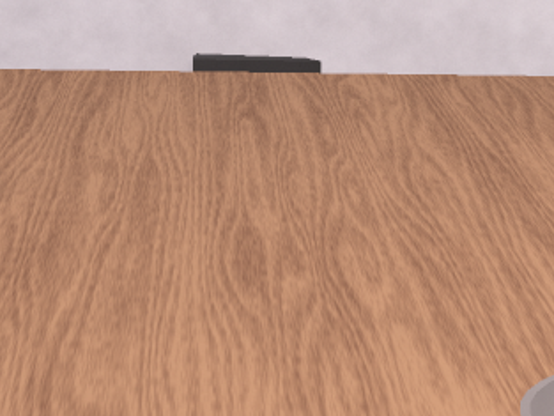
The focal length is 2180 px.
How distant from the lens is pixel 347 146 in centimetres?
123.5

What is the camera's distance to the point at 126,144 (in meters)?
1.228

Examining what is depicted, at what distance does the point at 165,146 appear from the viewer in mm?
1225

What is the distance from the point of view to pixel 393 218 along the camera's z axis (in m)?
1.052
